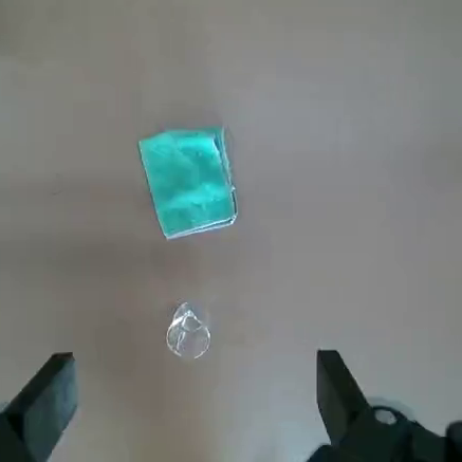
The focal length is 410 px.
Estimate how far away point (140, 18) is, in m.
0.560
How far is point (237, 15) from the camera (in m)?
0.560
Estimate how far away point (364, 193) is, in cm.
59.8
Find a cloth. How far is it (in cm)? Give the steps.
Position in the image: (189, 182)
Endpoints: (179, 129), (203, 230)
Apparent size = √((203 - 179)² + (230 - 129)²) = 104 px
Real size ≈ 14.7 cm
Distance from the camera = focal length × real size / apparent size = 410 × 14.7 / 104 = 58.0 cm
